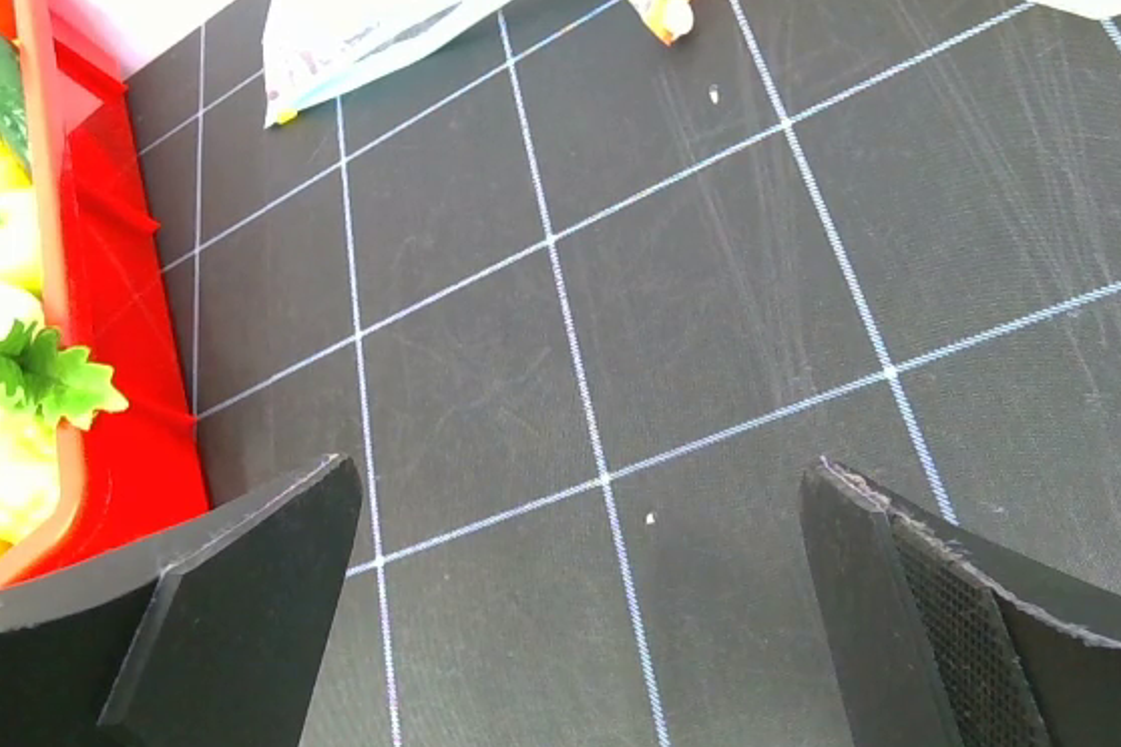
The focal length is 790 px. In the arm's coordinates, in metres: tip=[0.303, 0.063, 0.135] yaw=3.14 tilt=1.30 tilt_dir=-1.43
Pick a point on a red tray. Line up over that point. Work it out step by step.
Red tray: pixel (129, 474)
Where the gripper would land: (762, 576)
Gap right in the picture ≈ -0.251 m
Gap up in the picture ≈ 0.051 m
Picture right, in the arm's axes = (cos(yaw), sin(yaw)) = (cos(3.14), sin(3.14)) = (-1.000, 0.002)
Picture up, in the arm's axes = (-sin(yaw), cos(yaw)) = (-0.002, -1.000)
Move = gap right × picture right + gap up × picture up = -0.251 × (-1.000, 0.002) + 0.051 × (-0.002, -1.000) = (0.251, -0.052) m
New position = tip + move = (0.303, 0.063) + (0.251, -0.052) = (0.554, 0.011) m
Length of the move = √(0.251² + (-0.052)²) = 0.256 m
Lined up already (within 0.02 m)? 0.256 ≥ 0.02, so no
